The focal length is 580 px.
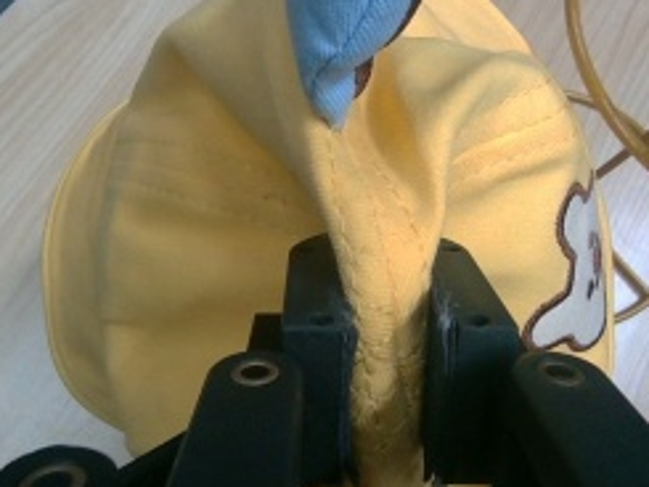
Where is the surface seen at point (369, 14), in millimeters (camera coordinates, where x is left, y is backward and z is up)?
(-7, -86, 34)

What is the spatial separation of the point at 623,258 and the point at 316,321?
1.099ft

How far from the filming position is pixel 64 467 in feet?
0.194

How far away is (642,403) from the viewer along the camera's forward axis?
0.334m

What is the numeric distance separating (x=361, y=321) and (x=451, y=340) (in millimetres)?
14

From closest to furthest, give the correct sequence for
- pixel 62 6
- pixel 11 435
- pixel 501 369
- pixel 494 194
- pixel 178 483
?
pixel 178 483 → pixel 501 369 → pixel 494 194 → pixel 11 435 → pixel 62 6

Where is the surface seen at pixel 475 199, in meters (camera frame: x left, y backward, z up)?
(-0.035, -0.133, 0.010)

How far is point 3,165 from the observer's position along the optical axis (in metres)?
0.354

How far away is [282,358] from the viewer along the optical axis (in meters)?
0.076

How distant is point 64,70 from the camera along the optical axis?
376 millimetres

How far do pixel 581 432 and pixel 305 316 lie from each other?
3.8cm

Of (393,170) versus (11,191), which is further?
(11,191)

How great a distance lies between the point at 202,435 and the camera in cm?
6.2

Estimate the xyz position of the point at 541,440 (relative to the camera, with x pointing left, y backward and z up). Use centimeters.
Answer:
(-2.4, -6.4, -2.2)

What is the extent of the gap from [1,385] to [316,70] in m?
0.308

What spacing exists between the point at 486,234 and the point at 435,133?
3.7 cm

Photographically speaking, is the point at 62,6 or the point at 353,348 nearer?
the point at 353,348

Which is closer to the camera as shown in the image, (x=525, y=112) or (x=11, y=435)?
(x=525, y=112)

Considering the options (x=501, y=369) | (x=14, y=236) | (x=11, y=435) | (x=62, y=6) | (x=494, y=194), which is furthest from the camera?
(x=62, y=6)

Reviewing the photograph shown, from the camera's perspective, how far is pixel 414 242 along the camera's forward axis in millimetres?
94

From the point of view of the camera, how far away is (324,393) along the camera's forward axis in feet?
0.264

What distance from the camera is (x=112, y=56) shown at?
38.1 centimetres
